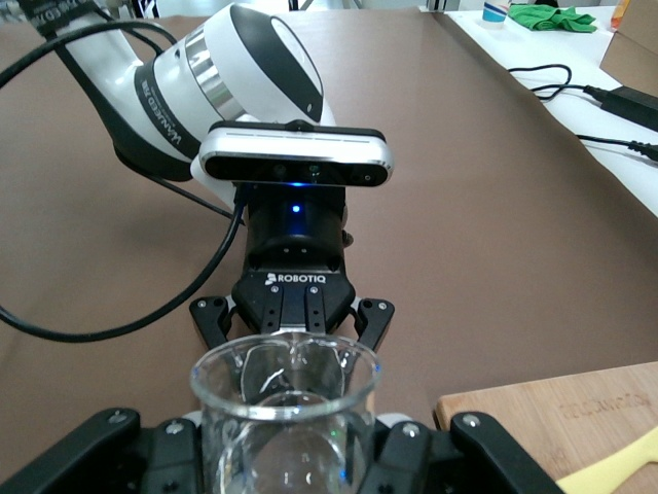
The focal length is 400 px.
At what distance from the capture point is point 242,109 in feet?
0.879

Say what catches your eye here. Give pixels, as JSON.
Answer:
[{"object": "beaker", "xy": [286, 407]}]

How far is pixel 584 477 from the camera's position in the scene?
0.809ft

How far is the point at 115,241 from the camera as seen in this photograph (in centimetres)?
42.9

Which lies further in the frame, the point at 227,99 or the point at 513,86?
the point at 513,86

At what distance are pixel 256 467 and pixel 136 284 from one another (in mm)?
340

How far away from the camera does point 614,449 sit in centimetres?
26.2

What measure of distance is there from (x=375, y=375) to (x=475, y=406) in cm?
19.2

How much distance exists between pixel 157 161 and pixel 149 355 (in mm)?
161

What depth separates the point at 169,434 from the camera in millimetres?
108

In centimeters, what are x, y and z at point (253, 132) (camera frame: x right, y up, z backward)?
(-4.5, 6.7, -22.8)

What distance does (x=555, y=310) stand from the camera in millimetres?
367

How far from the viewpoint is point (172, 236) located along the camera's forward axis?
0.435 meters

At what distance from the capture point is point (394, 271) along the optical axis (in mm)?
401

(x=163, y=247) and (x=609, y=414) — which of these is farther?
(x=163, y=247)

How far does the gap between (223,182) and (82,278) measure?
0.227 meters

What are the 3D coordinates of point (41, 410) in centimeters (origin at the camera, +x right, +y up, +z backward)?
(-22.0, -12.3, -29.9)

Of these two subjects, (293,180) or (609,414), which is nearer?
(293,180)
